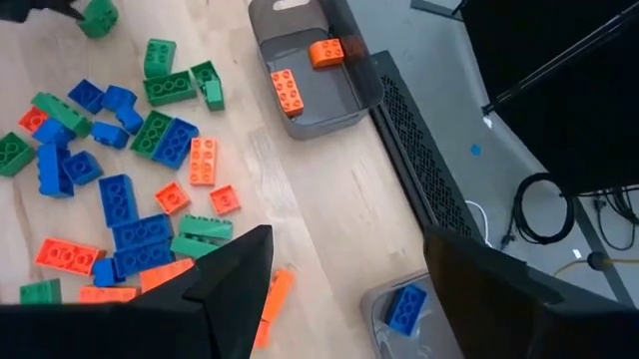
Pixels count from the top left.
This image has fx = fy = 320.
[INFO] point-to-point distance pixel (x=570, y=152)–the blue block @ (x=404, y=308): 133.3 cm
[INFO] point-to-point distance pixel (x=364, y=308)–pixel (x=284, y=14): 45.0 cm
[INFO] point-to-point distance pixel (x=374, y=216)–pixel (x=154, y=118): 34.1 cm
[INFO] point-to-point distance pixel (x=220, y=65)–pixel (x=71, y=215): 28.8 cm
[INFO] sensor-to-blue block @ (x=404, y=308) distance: 41.7 cm
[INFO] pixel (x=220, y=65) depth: 48.5 cm
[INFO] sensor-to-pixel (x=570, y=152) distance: 132.8 cm
